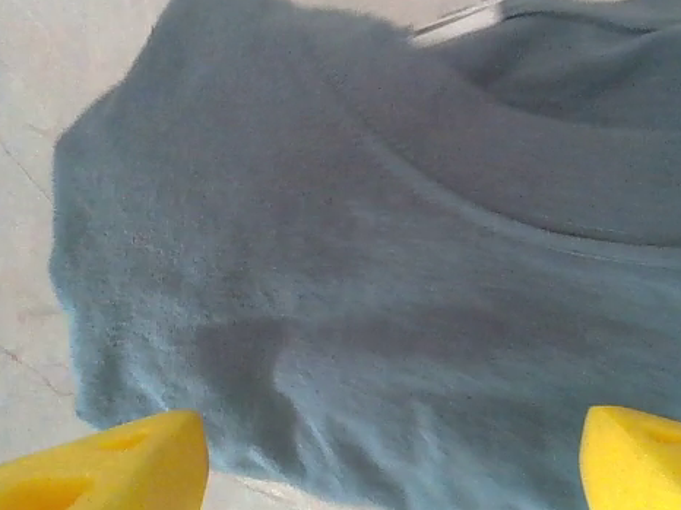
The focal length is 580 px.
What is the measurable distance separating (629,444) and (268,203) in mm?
99

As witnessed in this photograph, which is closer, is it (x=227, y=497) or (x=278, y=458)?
(x=278, y=458)

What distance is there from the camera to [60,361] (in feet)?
0.851

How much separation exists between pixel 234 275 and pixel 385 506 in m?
0.075

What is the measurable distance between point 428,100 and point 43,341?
0.691 feet

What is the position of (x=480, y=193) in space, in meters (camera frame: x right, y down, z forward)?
(0.033, -0.014, 0.132)

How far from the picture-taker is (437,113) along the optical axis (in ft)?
0.452

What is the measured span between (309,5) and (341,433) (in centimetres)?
17.1

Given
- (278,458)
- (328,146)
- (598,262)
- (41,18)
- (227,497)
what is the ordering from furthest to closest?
(41,18)
(227,497)
(278,458)
(328,146)
(598,262)

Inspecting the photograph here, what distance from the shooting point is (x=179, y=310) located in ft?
0.504

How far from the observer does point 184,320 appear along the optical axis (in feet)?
0.506

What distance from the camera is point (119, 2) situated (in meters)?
0.266

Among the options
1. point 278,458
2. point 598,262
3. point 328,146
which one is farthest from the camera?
point 278,458

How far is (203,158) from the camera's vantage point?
152mm

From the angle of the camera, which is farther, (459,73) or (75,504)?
(459,73)

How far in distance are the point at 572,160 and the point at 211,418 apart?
11.5 cm

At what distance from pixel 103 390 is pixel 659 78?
168 mm

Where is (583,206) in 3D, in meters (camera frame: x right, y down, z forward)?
(0.055, -0.011, 0.124)

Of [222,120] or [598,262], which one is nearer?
[598,262]

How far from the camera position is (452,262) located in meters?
0.135

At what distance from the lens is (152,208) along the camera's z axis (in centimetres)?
15.3

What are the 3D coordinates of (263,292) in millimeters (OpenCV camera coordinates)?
(-19, 10, 149)

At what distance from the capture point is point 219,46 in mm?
162
